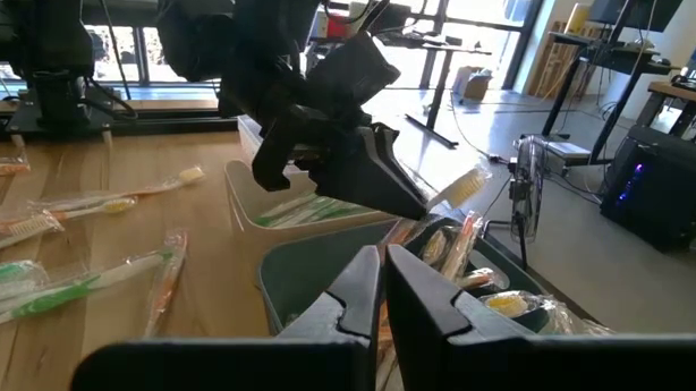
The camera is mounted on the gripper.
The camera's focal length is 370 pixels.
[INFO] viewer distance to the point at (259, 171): 22.5 centimeters.
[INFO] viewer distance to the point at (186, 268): 36.4 centimeters.
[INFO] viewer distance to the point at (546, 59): 477.6 centimeters.
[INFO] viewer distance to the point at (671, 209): 206.4 centimeters.
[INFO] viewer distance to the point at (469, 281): 31.2 centimeters.
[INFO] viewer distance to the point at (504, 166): 282.4 centimeters.
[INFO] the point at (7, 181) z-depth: 44.0 centimeters.
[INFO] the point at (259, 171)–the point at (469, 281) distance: 20.1 centimeters.
